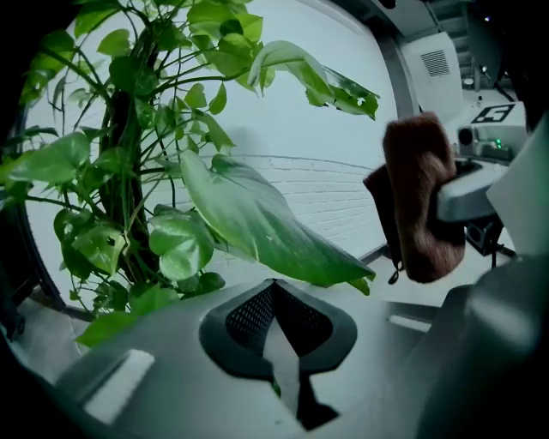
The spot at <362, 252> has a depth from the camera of 1171 mm.
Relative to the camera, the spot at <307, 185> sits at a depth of 703 mm.
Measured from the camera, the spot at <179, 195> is 490 mm away.
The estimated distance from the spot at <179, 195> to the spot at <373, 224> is 1540 mm.
